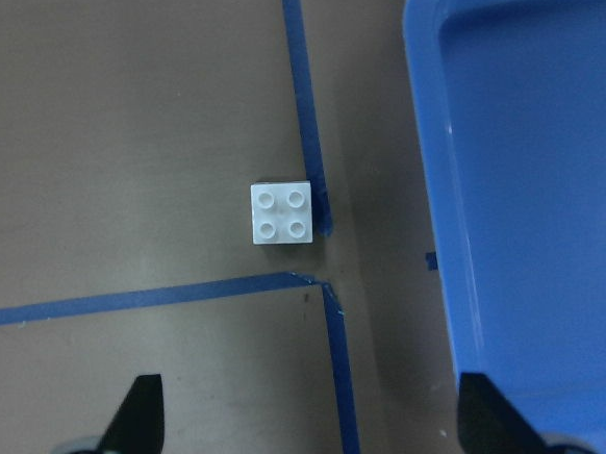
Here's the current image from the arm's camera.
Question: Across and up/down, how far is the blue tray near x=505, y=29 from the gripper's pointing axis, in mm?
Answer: The gripper should go 105 mm to the right and 137 mm up.

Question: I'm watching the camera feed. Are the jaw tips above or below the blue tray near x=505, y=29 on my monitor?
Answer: In the photo, the jaw tips are below the blue tray near x=505, y=29.

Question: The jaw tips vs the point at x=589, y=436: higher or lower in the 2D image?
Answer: In the 2D image, the jaw tips appear higher than the point at x=589, y=436.

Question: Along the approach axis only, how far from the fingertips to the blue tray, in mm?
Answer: 104 mm ahead.

